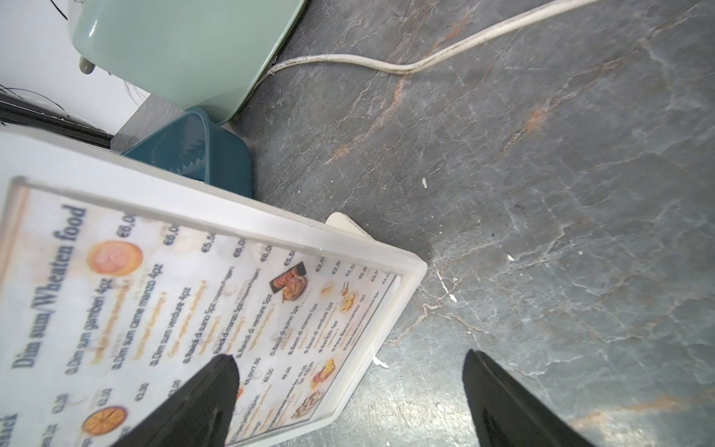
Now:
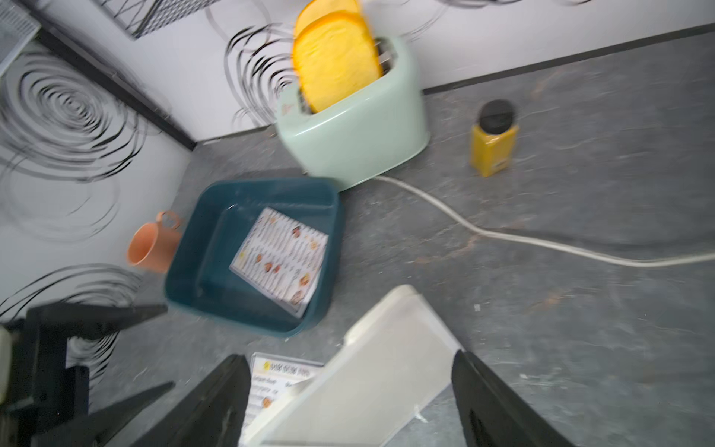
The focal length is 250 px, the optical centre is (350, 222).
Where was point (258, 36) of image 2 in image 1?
out of view
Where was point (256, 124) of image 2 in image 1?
hidden
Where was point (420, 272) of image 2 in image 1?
[344, 168]
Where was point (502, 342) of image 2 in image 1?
[470, 218]
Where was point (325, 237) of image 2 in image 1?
hidden
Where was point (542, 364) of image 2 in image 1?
[539, 228]
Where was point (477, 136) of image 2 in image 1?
out of view
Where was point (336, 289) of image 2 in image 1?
hidden
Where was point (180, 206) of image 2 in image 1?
hidden
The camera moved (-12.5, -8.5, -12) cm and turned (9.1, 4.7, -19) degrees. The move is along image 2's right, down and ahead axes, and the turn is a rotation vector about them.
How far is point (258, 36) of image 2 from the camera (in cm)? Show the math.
Match in image 1: out of view, so can't triangulate
Depth by eye ≈ 51.0 cm
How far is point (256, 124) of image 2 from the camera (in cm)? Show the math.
Match in image 1: hidden, so can't triangulate
Depth by eye ≈ 72.4 cm
